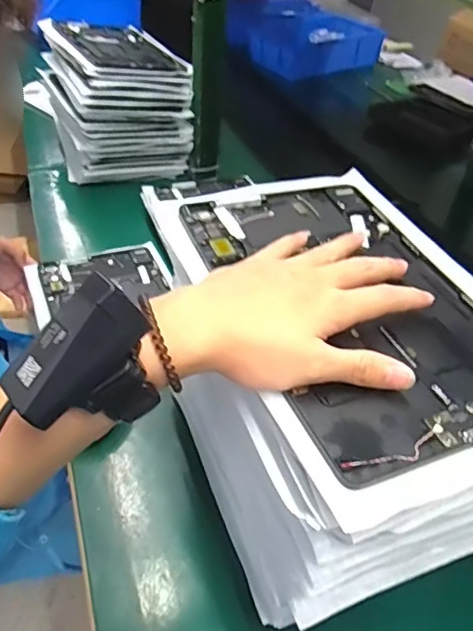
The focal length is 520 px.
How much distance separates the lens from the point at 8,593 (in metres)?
1.09

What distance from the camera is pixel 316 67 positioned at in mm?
1622

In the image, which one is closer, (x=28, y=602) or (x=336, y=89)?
(x=28, y=602)

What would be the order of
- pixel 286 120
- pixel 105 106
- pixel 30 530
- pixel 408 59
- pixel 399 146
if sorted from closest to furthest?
1. pixel 30 530
2. pixel 105 106
3. pixel 399 146
4. pixel 286 120
5. pixel 408 59

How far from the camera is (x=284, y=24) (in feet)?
6.26

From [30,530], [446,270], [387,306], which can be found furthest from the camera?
[30,530]

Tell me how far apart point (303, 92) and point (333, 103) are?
101 mm

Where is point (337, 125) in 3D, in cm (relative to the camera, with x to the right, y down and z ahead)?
(32.3, -60.3, 167.5)

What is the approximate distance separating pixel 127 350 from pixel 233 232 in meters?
0.18

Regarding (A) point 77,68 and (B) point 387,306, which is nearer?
(B) point 387,306

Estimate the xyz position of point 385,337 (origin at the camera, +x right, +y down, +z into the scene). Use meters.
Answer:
(0.098, 0.014, 0.342)

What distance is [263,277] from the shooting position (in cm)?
31.4

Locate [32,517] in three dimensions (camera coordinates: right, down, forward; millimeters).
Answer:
(-299, 295, 751)

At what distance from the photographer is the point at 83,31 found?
1007 millimetres

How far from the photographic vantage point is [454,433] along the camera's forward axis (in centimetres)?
28.5

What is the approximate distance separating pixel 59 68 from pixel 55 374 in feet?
3.10

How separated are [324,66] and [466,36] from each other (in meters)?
0.83

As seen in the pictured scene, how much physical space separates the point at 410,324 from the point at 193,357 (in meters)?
0.17

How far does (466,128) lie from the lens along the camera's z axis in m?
1.26

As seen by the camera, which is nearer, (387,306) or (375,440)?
(375,440)

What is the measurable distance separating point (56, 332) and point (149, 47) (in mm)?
976

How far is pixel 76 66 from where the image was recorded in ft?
2.94

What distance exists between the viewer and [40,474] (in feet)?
0.90
